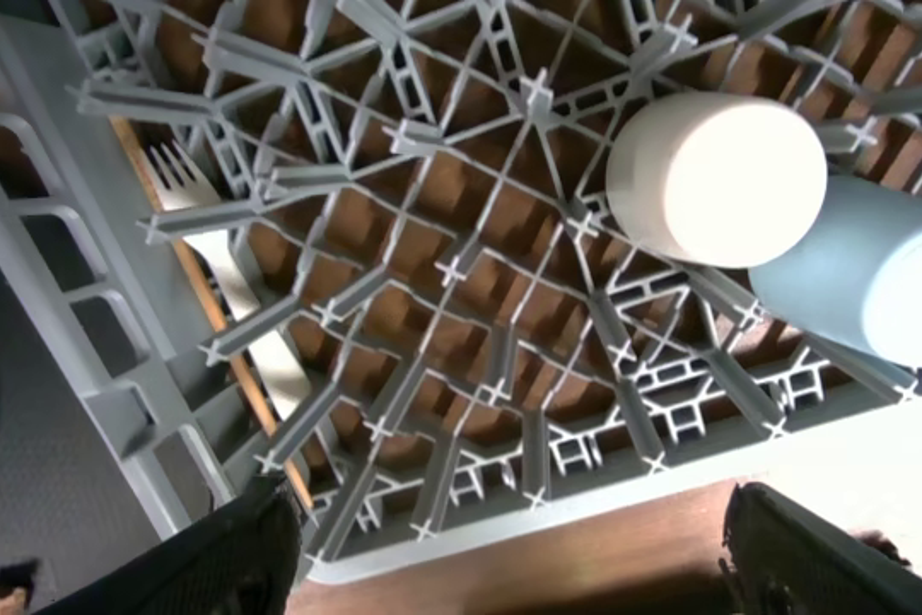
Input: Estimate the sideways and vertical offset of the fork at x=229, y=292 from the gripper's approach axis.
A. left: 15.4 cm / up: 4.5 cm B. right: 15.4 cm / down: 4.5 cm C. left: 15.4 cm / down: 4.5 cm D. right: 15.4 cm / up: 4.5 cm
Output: C
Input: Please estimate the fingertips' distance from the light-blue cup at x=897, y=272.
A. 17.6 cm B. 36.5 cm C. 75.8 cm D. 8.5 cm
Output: A
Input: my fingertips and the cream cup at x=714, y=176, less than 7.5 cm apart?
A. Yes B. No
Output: B
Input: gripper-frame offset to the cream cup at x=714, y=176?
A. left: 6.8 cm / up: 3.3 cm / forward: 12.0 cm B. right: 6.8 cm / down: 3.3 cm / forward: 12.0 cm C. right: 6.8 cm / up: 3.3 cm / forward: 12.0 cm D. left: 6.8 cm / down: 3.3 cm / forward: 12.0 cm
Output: C
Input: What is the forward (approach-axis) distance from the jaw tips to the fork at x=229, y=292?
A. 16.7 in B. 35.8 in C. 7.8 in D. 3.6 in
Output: C
